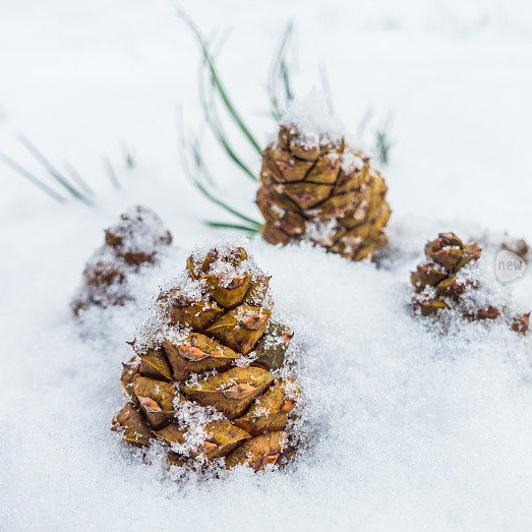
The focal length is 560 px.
What's the distance to the pine needle near (219, 82) from the camera position? Answer in millimeters. Roughly is fine.

~262mm

Who's closer to the camera, the large pine cone near (212, 369) or the surface at (376, 349)?

the large pine cone near (212, 369)

How far away from the viewer does the surface at (62, 398) sit? Answer in millimeters. Roughly is fine.

~195mm

Could you estimate how far the surface at (383, 256) is from the camera? Answer in millimeters. Roughly is fine.

~254mm

Looking at this photo, what's the depth of the surface at (486, 157)? Answer in millimeters. Roughly is fine.

~330mm

Estimate the true distance between the pine needle near (219, 82) and the large pine cone near (212, 369). Answer in millimeters. Roughly is fine.

~154mm

